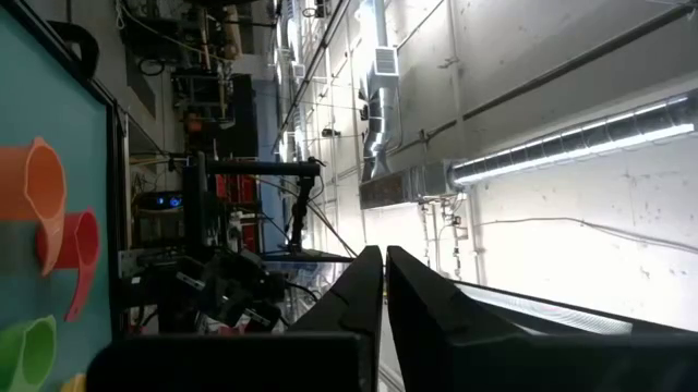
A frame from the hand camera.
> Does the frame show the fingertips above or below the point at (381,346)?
above
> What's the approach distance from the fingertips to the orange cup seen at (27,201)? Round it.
8 in
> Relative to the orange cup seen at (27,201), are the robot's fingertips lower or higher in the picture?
lower
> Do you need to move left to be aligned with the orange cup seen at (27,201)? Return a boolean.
true
